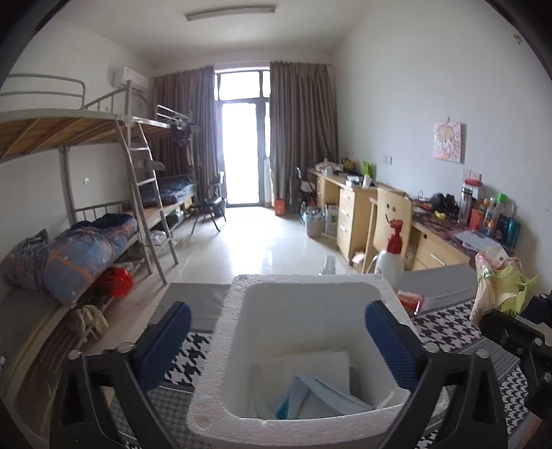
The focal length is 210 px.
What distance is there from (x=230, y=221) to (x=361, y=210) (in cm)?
206.4

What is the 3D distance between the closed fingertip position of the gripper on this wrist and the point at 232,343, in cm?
6.1

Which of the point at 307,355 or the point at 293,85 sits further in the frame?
the point at 293,85

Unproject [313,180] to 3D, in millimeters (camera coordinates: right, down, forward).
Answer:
(566, -941, 3223)

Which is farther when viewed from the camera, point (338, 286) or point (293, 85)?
point (293, 85)

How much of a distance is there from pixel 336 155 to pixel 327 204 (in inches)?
56.24

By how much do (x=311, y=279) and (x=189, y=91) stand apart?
4059 millimetres

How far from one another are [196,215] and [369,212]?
2.403m

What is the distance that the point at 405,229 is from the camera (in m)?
1.002

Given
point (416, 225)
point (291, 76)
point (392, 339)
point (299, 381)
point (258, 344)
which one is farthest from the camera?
point (291, 76)

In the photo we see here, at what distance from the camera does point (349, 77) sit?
7.887 ft

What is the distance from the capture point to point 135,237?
1588 millimetres

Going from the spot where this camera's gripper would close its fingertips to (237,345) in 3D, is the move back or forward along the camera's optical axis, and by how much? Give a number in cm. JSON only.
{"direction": "forward", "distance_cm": 3.2}

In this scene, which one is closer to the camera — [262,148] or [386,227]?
[386,227]

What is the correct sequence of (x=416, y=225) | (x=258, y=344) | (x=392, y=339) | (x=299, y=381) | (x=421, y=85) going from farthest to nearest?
(x=421, y=85) > (x=416, y=225) > (x=258, y=344) > (x=299, y=381) > (x=392, y=339)

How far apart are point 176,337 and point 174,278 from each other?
1.975 metres

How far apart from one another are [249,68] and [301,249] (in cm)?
329.3

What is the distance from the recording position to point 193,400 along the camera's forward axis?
9.9 centimetres

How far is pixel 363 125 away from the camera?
2396 mm

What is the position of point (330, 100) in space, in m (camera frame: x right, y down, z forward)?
(0.943, -2.493, 3.111)

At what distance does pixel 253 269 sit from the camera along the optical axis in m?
1.988

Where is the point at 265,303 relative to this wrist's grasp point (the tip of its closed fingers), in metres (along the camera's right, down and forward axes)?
(-0.013, 0.034, 0.096)

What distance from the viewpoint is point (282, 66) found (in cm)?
281.6

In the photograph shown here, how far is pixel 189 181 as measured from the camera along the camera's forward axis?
325.4cm

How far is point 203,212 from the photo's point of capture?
132.42 inches

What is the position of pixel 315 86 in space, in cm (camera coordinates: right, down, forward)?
(66.2, -272.3, 300.7)

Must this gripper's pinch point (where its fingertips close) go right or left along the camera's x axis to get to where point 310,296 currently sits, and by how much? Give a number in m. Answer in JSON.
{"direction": "right", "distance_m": 0.036}
